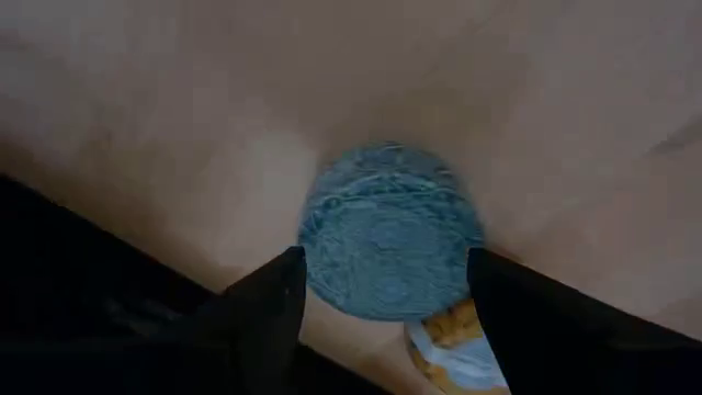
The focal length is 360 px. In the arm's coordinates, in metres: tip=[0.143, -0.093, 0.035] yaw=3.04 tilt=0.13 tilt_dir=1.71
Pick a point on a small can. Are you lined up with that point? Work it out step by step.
Small can: pixel (391, 229)
Spot straight below the gripper: (384, 252)
Error right in the image ~ 0.001 m
Error up in the image ~ 0.008 m
Image right, in the arm's axes = (cos(yaw), sin(yaw)) = (cos(3.04), sin(3.04)) = (-0.995, 0.101)
Image up, in the arm's axes = (-sin(yaw), cos(yaw)) = (-0.101, -0.995)
Move = error right * image right + error up * image up = 0.001 * (-0.995, 0.101) + 0.008 * (-0.101, -0.995) = (-0.002, -0.008) m
Goal = tip + move = (0.143, -0.093) + (-0.002, -0.008) = (0.141, -0.101) m
Distance to move = sqrt((-0.002)**2 + (-0.008)**2) = 0.008 m
Lined up (within 0.02 m)? 0.008 < 0.02, so yes
